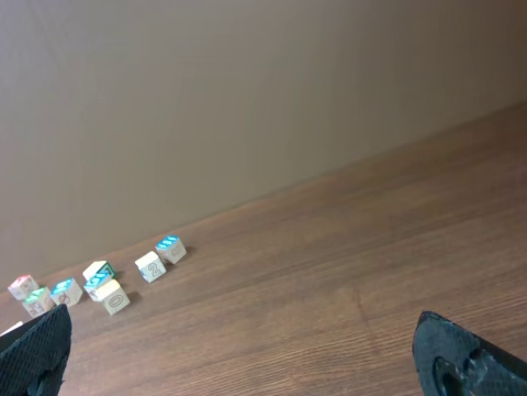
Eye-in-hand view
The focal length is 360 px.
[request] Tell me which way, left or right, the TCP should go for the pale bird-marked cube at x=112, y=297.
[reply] left
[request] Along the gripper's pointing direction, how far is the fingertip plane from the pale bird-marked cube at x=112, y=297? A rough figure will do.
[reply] 30cm
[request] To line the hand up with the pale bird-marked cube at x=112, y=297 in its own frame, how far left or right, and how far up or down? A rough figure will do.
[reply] left: 18cm, down: 25cm
